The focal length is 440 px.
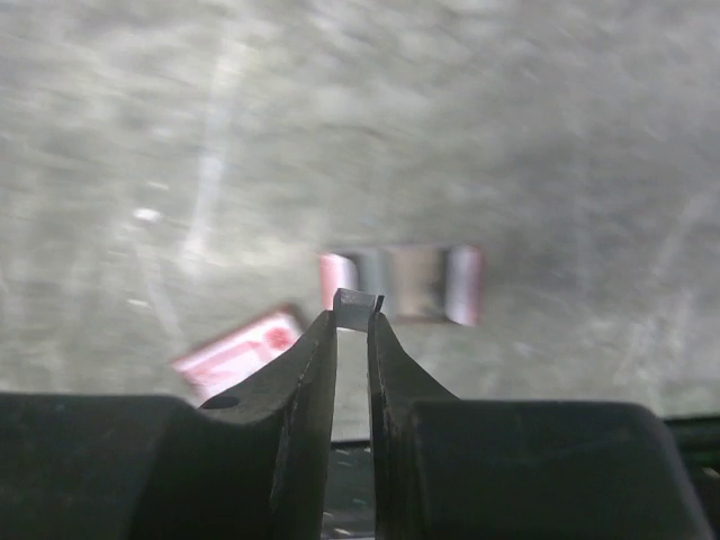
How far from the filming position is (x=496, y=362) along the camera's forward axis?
227mm

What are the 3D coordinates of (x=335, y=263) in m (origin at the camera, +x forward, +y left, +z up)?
(0.209, 0.015, 0.002)

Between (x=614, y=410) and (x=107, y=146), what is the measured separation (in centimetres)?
22.2

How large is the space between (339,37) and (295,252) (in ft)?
0.31

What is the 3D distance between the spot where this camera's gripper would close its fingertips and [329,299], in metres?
0.07

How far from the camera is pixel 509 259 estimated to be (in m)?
0.21

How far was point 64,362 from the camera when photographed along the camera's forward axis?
23.0 centimetres

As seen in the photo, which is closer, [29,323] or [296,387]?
[296,387]

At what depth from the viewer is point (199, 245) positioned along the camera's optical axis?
8.25 inches

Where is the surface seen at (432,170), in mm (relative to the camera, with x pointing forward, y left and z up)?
(198, -29, 44)

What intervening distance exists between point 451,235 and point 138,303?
0.516ft

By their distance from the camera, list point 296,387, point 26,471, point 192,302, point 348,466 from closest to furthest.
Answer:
1. point 26,471
2. point 296,387
3. point 192,302
4. point 348,466

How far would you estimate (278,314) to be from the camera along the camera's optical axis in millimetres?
210

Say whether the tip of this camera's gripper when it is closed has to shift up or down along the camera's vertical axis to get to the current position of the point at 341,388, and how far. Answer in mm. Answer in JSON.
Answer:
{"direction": "down", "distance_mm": 45}

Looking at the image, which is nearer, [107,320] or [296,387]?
[296,387]

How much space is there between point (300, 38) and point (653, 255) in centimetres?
18.8

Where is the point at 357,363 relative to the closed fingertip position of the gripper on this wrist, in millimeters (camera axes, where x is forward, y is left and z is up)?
(78, 1, -31)

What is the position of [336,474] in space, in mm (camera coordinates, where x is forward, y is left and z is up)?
(248, 18, -116)

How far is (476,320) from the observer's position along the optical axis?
0.22 metres

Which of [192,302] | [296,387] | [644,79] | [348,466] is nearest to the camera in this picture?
[296,387]

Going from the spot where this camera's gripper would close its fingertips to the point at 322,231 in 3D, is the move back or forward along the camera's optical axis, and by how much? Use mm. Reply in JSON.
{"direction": "forward", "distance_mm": 57}

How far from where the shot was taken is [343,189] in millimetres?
201

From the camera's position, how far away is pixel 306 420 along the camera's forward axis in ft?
0.26

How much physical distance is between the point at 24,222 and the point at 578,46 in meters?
0.26

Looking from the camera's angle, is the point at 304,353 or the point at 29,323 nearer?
the point at 304,353

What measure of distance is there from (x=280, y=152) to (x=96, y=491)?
0.592 ft

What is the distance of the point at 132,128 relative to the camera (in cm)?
19.4
